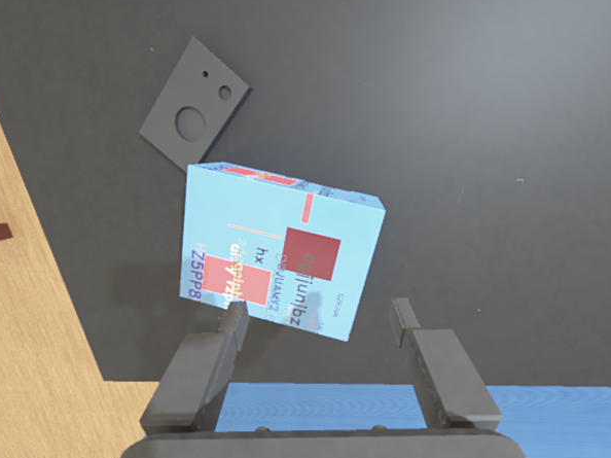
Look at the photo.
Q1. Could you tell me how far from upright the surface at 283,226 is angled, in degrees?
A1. Approx. 90°.

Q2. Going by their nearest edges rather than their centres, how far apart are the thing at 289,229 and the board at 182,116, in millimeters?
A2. Approx. 17 mm.

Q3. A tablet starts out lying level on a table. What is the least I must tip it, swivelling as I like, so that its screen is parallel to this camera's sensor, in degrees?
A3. Approx. 20°.

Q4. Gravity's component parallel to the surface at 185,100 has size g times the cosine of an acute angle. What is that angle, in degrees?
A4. Approx. 89°.

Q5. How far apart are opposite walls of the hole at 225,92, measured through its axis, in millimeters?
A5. Approx. 14 mm.

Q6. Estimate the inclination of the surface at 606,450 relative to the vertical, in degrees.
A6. Approx. 0°.

